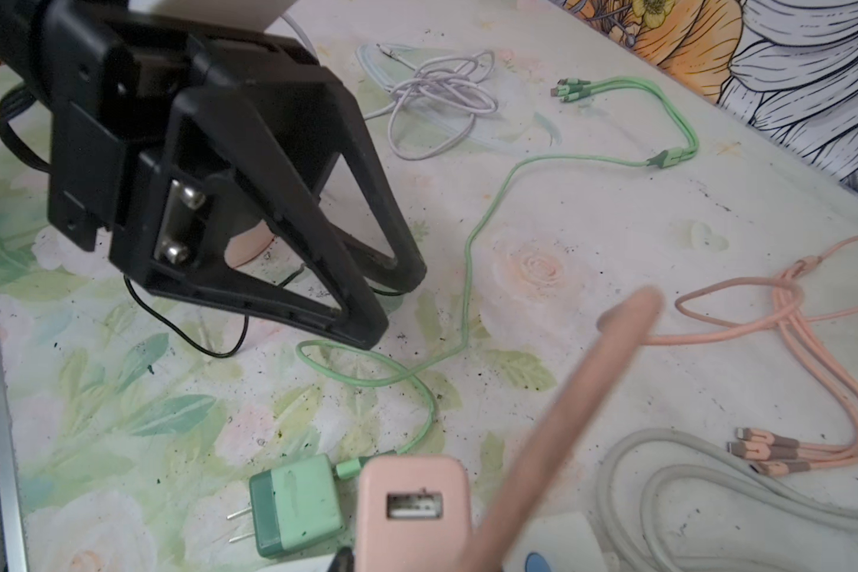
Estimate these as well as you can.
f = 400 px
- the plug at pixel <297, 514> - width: 0.046 metres
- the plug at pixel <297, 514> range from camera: 0.213 metres
